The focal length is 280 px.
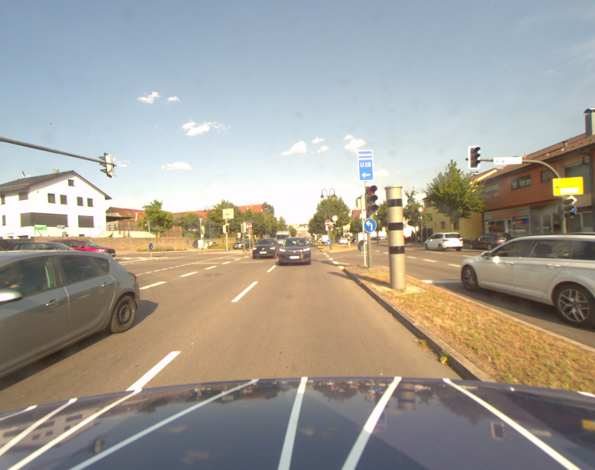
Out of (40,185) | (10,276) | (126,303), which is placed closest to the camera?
(10,276)

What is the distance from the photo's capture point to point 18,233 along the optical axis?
127 ft

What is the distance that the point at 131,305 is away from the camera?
5062 millimetres

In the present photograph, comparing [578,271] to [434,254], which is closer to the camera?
[578,271]

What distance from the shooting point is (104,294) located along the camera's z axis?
4421 millimetres

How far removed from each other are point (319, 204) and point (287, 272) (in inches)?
1216

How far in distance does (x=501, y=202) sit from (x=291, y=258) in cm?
2416

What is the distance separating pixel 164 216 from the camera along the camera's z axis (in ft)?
120

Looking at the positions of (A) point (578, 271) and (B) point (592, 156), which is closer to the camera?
(A) point (578, 271)

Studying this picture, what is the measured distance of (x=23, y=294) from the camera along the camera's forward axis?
340 cm

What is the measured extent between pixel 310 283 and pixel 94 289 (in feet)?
22.3

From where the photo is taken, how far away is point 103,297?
14.4 ft

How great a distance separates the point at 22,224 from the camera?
38503 millimetres

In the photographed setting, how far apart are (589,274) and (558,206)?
2501cm

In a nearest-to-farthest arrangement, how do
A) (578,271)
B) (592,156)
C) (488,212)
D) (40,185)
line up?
(578,271)
(592,156)
(488,212)
(40,185)

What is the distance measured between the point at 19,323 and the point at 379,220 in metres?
60.7

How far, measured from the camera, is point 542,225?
2350cm

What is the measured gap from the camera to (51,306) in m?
3.54

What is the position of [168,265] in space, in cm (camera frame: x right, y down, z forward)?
(-848, 199, 1854)

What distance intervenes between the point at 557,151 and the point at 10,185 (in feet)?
214

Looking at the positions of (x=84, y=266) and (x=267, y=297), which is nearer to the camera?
(x=84, y=266)

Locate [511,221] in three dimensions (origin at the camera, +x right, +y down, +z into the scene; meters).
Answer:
(21.44, -1.29, 26.94)

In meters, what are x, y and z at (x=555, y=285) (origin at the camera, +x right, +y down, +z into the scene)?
(4.28, 0.84, 4.44)
